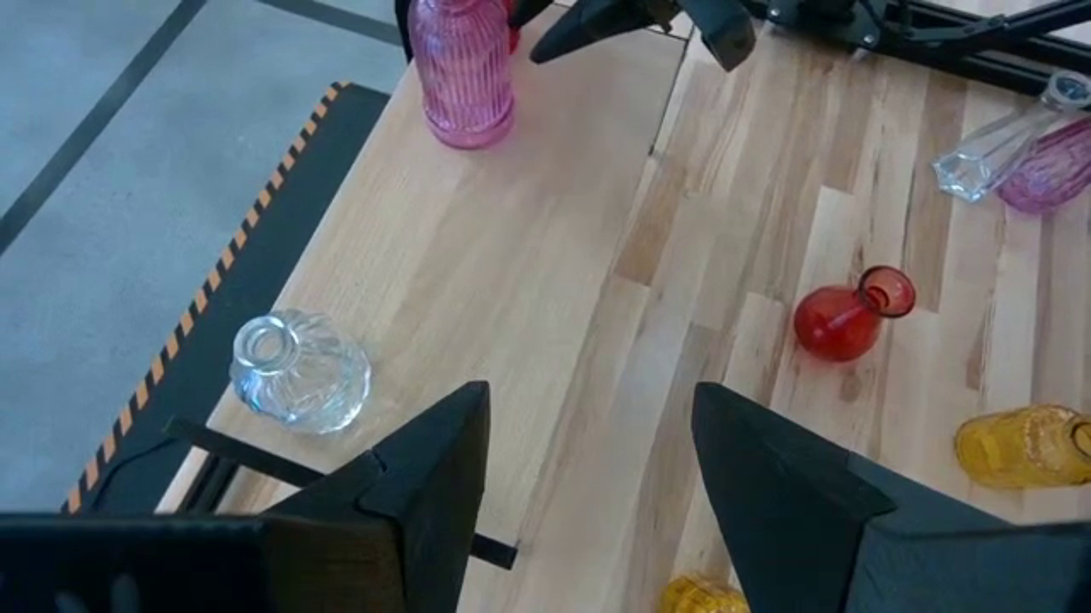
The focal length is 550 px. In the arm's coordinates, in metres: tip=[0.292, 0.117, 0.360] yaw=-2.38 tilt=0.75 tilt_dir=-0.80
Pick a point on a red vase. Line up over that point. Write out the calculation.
Red vase: at (842, 312)
Where the gripper would land: (566, 512)
Error right in the picture: about 0.228 m
Error up in the picture: about 0.150 m
Picture right, in the arm's axes = (cos(yaw), sin(yaw)) = (cos(-2.38), sin(-2.38)) = (-0.724, -0.690)
Picture up, in the arm's axes = (-sin(yaw), cos(yaw)) = (0.690, -0.724)
Move = error right * picture right + error up * picture up = 0.228 * (-0.724, -0.690) + 0.150 * (0.690, -0.724) = (-0.062, -0.266) m
Goal = tip + move = (0.292, 0.117) + (-0.062, -0.266) = (0.230, -0.149) m
Length of the move = sqrt((-0.062)^2 + (-0.266)^2) = 0.273 m
Lined up before the move (within 0.02 m)? 0.273 >= 0.02, so no
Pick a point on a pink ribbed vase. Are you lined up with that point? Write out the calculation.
Pink ribbed vase: at (456, 26)
Where the gripper would land: (566, 512)
Error right in the picture: about -0.065 m
Error up in the picture: about 0.252 m
Picture right, in the arm's axes = (cos(yaw), sin(yaw)) = (cos(-2.38), sin(-2.38)) = (-0.724, -0.690)
Picture up, in the arm's axes = (-sin(yaw), cos(yaw)) = (0.690, -0.724)
Move = error right * picture right + error up * picture up = -0.065 * (-0.724, -0.690) + 0.252 * (0.690, -0.724) = (0.221, -0.138) m
Goal = tip + move = (0.292, 0.117) + (0.221, -0.138) = (0.513, -0.021) m
Length of the move = sqrt(0.221^2 + (-0.138)^2) = 0.261 m
Lined up (within 0.02 m)? 0.261 >= 0.02, so no
